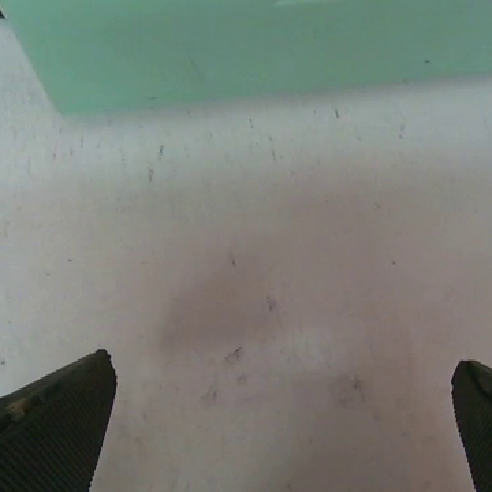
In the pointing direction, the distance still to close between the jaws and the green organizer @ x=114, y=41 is 9.4 centimeters.
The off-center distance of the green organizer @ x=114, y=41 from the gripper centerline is 5.6 centimeters to the left.
